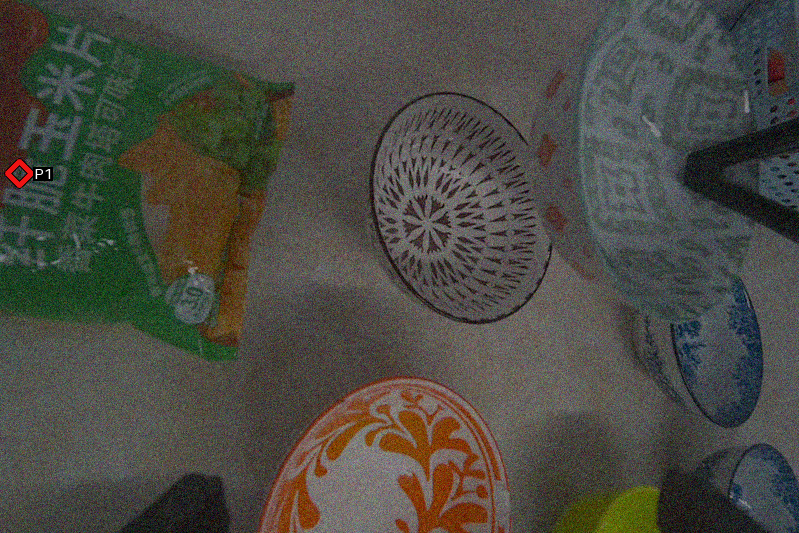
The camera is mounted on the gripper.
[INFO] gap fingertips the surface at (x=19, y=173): 17 centimetres
